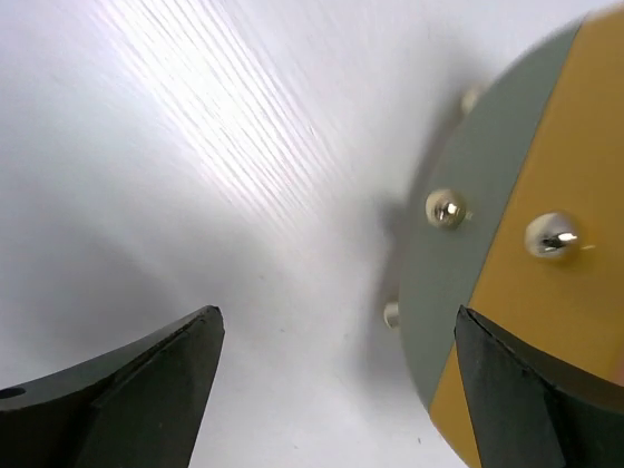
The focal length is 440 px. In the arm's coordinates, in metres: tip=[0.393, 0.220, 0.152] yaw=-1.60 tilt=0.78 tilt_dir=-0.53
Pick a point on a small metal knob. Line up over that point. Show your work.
Small metal knob: pixel (551, 234)
Going straight down, the gripper lands at: (253, 249)
Error right in the picture ≈ 0.094 m
Error up in the picture ≈ 0.024 m
Picture right, in the arm's axes = (cos(yaw), sin(yaw)) = (cos(-1.60), sin(-1.60)) = (-0.029, -1.000)
Picture up, in the arm's axes = (-sin(yaw), cos(yaw)) = (1.000, -0.029)
Move = error right · picture right + error up · picture up = 0.094 · (-0.029, -1.000) + 0.024 · (1.000, -0.029) = (0.021, -0.095) m
Target = tip + move = (0.393, 0.220) + (0.021, -0.095) = (0.414, 0.125) m
Length of the move = √(0.021² + (-0.095)²) = 0.097 m
Lined up to begin with (within 0.02 m)? 0.097 ≥ 0.02, so no
